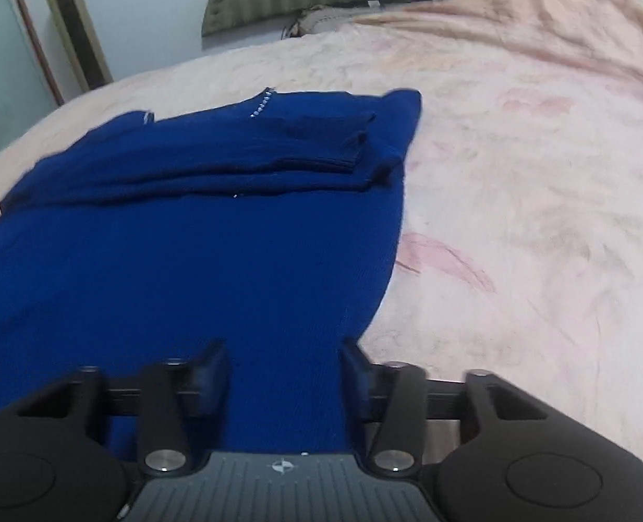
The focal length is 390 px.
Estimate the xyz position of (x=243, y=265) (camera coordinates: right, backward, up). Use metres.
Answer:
(-0.041, -0.205, -0.002)

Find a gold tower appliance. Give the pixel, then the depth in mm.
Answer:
[76, 37], 1034 mm

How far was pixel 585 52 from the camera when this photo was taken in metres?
0.367

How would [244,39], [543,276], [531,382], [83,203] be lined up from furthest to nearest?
[244,39]
[83,203]
[543,276]
[531,382]

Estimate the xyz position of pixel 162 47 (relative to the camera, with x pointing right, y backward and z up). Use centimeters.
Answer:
(-64.0, -134.6, 89.6)

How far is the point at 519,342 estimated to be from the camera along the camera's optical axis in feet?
0.479

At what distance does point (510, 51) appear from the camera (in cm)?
43.0

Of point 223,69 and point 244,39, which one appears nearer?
point 223,69

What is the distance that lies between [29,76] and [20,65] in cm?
7.5

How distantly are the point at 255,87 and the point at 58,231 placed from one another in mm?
318

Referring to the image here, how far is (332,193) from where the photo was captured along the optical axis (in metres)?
0.243

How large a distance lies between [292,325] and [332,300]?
2.6 cm

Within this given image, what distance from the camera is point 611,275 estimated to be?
0.513 ft

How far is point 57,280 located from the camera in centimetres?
22.2

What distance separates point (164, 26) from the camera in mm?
1289

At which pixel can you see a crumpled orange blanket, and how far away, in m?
[572, 11], 0.476 m

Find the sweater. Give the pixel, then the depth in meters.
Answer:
[181,271], 0.210 meters

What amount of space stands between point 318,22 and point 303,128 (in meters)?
0.993

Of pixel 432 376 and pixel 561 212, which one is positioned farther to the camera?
pixel 561 212

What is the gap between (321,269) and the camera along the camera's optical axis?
194 millimetres
